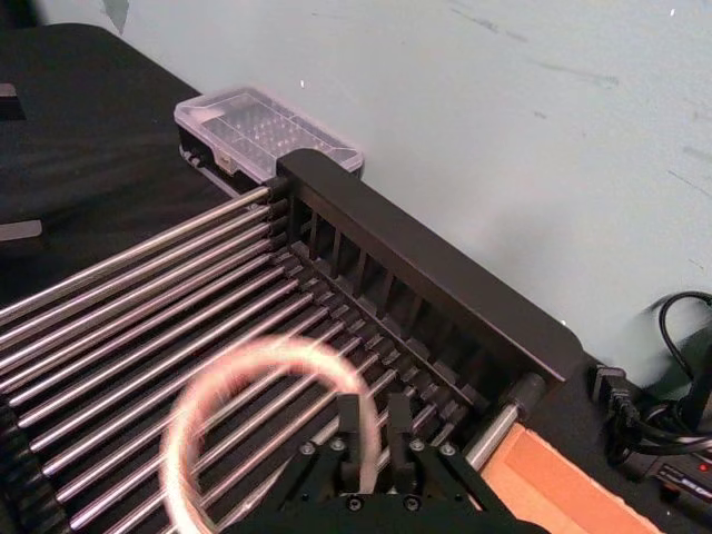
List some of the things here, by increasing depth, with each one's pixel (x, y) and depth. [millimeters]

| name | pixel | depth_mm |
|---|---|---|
| black metal dish rack | [94, 365] | 264 |
| clear plastic case | [246, 130] | 380 |

